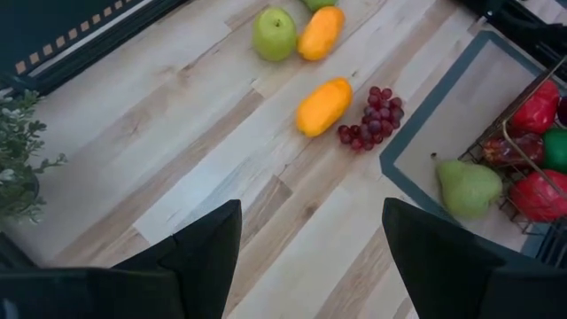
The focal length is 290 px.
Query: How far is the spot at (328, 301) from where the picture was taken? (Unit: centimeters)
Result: 39.2
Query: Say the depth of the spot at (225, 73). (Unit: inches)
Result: 18.4
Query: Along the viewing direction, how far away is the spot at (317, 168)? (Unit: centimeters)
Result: 44.5
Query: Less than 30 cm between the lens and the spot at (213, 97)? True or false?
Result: False.
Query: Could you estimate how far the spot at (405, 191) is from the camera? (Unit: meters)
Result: 0.457
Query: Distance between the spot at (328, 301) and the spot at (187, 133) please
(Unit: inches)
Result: 12.4
